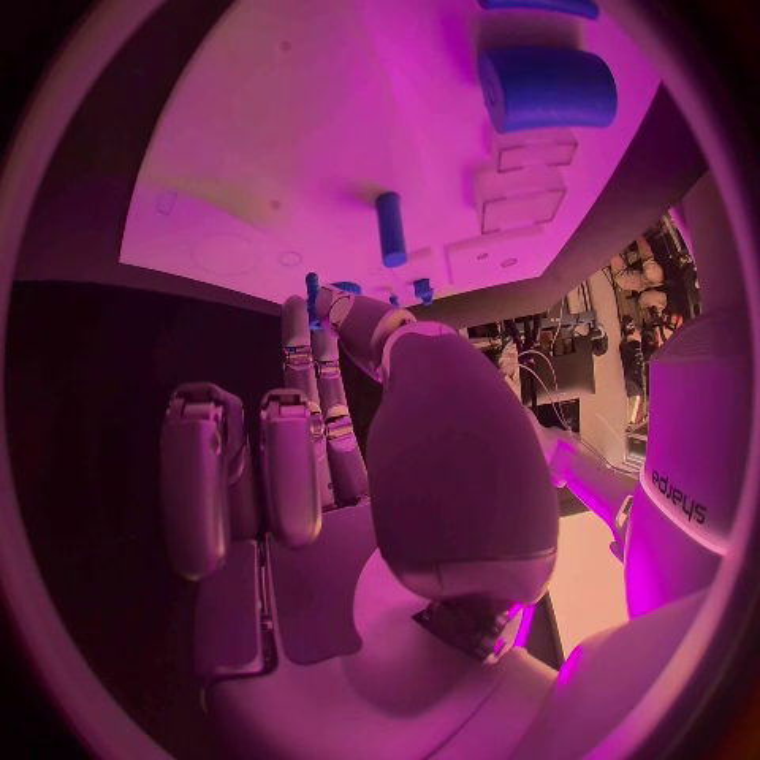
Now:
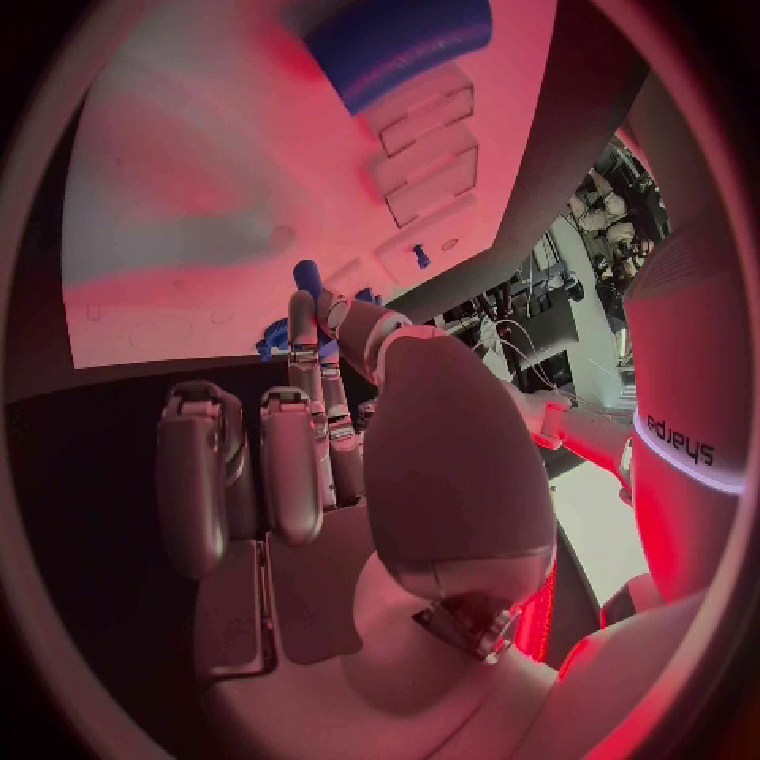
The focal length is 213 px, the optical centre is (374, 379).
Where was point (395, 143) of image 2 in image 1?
[507, 163]
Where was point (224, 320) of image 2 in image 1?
[291, 263]
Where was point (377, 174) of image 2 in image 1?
[480, 181]
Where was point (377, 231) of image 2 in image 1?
[458, 230]
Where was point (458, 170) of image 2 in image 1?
[544, 203]
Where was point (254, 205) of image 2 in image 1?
[374, 161]
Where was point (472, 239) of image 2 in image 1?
[527, 264]
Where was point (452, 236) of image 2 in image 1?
[513, 256]
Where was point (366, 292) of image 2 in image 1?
[425, 281]
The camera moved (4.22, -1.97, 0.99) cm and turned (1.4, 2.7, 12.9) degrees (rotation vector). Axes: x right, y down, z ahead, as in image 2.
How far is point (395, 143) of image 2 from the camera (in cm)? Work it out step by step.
Same point in image 1: (507, 163)
Lens distortion: too large to triangulate
Estimated depth ~ 8.8 cm
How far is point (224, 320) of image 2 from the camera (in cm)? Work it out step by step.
Same point in image 1: (291, 263)
Lens distortion: too large to triangulate
Estimated depth ~ 18.4 cm
